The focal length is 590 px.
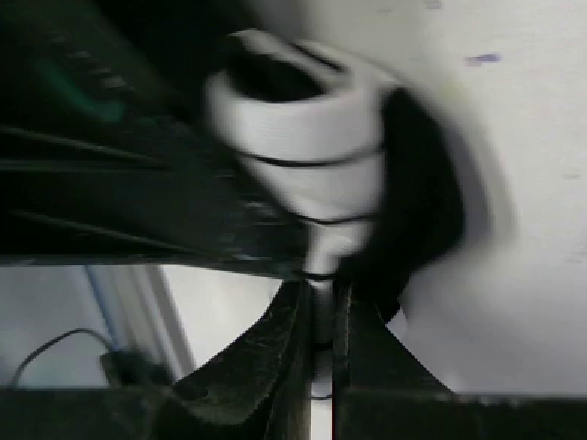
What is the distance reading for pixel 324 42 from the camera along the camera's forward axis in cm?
14.9

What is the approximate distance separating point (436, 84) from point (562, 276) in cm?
5.0

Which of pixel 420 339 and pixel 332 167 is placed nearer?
pixel 332 167

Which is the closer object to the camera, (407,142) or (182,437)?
(182,437)

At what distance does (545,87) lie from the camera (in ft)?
0.359

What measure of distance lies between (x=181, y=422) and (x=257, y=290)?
0.577ft

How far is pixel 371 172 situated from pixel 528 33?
0.041 m

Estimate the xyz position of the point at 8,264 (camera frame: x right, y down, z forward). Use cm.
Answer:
(-6.2, 1.0, 13.3)

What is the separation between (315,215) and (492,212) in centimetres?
4.1

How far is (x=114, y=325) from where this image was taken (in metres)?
0.337

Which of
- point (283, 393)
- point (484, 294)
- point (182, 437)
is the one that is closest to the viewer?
point (182, 437)

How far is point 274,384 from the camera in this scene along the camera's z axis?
0.080m

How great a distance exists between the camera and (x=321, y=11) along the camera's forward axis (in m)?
0.145

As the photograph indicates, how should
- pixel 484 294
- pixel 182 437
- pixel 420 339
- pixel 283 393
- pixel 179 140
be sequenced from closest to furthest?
pixel 182 437, pixel 283 393, pixel 179 140, pixel 484 294, pixel 420 339

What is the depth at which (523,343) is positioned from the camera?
135 mm

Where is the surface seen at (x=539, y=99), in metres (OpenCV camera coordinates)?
(0.049, -0.024, 0.111)

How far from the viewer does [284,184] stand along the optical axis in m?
0.118

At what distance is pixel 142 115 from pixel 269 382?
0.058m

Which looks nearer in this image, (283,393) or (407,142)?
(283,393)

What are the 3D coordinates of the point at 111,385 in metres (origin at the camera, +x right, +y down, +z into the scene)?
(-0.103, 0.095, 0.347)

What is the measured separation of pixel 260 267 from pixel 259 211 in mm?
16

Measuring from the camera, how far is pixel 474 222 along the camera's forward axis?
13.4cm

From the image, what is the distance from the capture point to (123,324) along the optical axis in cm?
32.8
